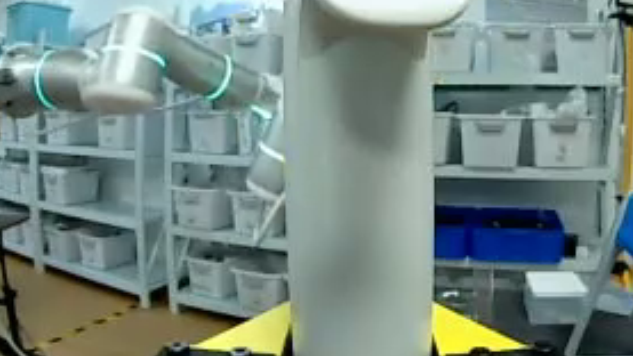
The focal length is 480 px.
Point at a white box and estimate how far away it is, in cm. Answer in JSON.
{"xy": [487, 135], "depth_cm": 204.0}
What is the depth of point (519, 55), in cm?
211.5
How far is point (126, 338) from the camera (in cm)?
214.1
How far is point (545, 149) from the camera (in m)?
2.008
